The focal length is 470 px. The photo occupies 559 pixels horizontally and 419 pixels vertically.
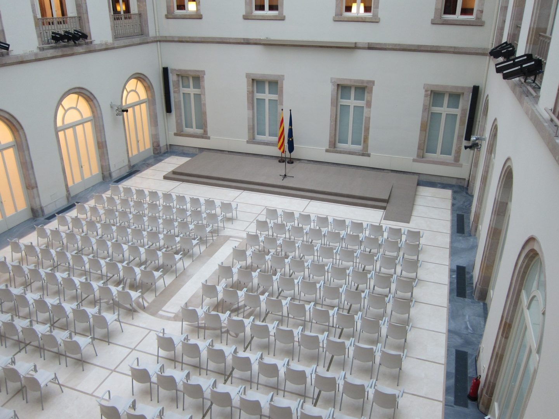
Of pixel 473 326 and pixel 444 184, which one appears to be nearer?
pixel 473 326

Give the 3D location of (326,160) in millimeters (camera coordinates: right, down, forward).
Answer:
(1762, -1835, 17547)

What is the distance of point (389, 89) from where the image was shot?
630 inches

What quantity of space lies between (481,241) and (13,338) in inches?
388

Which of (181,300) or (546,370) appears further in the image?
(181,300)

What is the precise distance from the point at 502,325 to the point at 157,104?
51.2 ft

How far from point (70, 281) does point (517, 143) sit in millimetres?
8698

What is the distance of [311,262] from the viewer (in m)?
10.3

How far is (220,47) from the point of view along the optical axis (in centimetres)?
1761

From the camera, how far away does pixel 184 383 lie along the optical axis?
273 inches

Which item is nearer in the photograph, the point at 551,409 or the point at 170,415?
the point at 551,409

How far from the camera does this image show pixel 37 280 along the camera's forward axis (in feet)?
32.4

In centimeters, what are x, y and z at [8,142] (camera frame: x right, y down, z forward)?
(-735, -180, 1273)

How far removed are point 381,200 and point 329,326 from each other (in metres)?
6.32

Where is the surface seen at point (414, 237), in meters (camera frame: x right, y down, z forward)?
(3.29, 0.68, 11.45)

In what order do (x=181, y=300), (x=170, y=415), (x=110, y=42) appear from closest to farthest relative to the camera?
(x=170, y=415), (x=181, y=300), (x=110, y=42)

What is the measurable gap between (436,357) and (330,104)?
10.6 metres

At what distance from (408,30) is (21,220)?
1324cm

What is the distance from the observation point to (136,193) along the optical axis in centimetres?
1399

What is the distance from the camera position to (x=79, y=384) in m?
7.79

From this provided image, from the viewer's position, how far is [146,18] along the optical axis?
693 inches

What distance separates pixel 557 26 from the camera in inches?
229

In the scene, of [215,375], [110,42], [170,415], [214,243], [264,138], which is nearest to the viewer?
[170,415]
